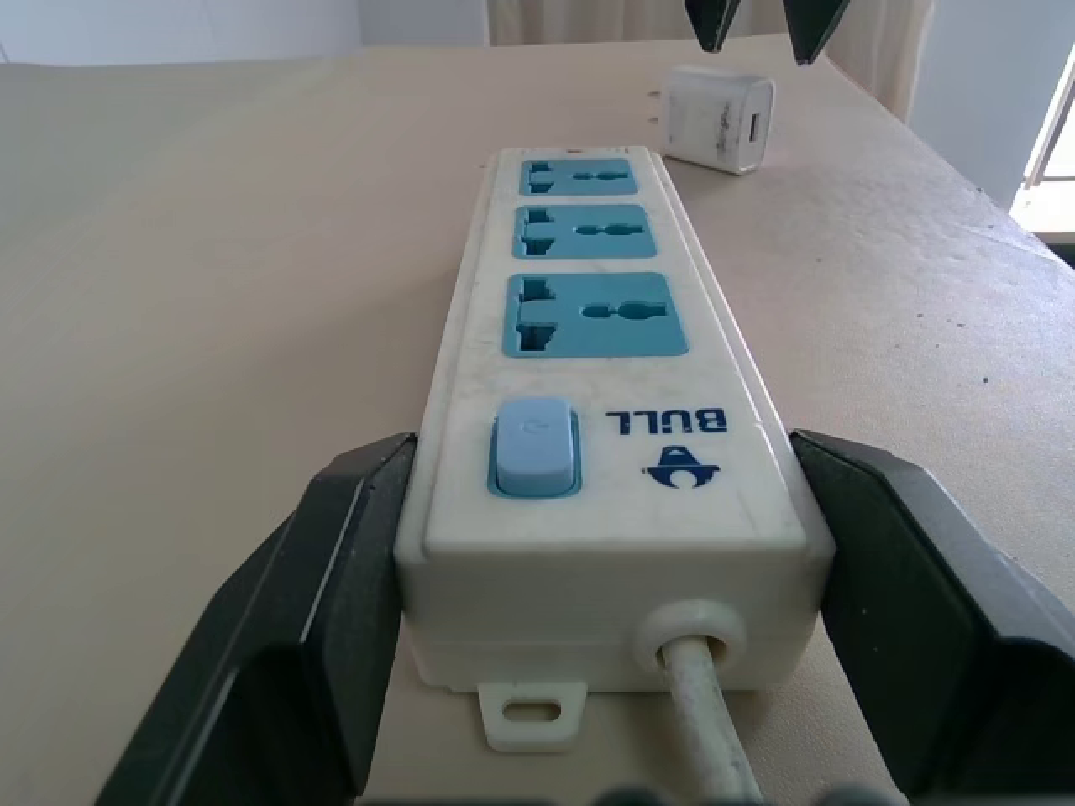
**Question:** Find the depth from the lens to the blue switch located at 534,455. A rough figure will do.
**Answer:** About 9 cm.

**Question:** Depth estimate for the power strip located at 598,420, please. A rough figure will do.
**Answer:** About 10 cm.

